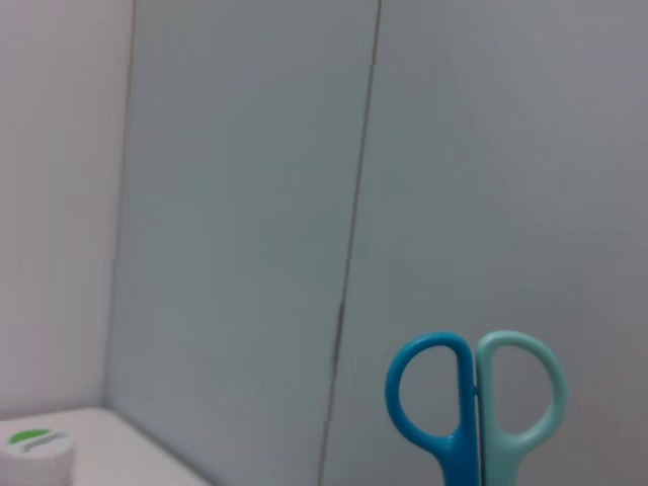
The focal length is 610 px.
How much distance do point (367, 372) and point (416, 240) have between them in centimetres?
11.6

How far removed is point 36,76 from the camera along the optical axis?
709 mm

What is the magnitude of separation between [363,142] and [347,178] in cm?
3.3

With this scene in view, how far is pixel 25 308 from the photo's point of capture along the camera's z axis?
73.4cm

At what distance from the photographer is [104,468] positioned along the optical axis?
0.621m

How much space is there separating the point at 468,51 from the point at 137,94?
18.83 inches

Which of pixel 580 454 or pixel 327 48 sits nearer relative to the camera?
pixel 580 454

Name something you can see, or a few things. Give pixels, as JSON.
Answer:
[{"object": "scissors", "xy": [473, 405]}]

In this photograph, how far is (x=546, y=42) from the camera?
38.9 cm

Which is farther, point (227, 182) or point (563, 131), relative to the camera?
point (227, 182)

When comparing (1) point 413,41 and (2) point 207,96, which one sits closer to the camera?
(1) point 413,41

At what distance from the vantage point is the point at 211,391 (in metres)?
0.643

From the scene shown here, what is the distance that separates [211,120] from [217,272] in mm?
161

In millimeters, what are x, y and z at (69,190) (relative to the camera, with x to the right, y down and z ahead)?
(-318, -65, 752)

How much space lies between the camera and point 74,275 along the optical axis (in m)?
0.769

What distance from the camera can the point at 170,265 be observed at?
0.704 m

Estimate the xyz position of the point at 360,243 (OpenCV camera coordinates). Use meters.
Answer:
(0.025, -0.001, 0.500)

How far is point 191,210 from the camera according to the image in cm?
67.5
